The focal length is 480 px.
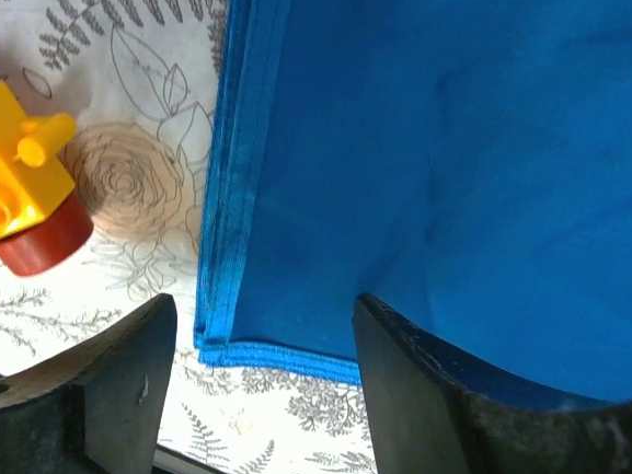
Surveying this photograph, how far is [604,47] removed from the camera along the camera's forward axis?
0.390 feet

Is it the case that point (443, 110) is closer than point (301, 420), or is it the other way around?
point (443, 110)

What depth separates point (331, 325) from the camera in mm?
166

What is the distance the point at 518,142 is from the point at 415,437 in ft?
0.271

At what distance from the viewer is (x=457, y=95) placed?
125mm

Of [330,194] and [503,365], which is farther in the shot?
[503,365]

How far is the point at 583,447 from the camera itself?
0.048 m

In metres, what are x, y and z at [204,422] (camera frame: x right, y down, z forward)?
(-0.048, 0.080, 0.199)

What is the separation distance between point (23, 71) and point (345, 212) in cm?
9.7

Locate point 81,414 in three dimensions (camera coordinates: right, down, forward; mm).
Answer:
(-37, 28, 71)

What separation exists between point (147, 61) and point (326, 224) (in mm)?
67

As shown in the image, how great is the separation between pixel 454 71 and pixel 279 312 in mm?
91

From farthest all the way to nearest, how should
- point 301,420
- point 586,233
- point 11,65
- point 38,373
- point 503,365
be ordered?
point 301,420 → point 503,365 → point 586,233 → point 11,65 → point 38,373

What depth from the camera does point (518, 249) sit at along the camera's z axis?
5.81 inches

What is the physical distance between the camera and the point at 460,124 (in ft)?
0.422

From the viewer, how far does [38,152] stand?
103 mm

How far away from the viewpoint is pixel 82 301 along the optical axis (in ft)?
0.530

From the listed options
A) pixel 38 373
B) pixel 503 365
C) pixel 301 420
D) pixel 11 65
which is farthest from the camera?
pixel 301 420

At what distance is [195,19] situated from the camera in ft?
0.372

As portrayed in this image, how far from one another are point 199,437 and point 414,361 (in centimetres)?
14.9

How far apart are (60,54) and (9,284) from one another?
3.44 inches

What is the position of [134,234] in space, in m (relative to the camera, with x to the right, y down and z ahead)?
(-0.058, -0.001, 0.147)

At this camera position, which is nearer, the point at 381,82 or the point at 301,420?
the point at 381,82
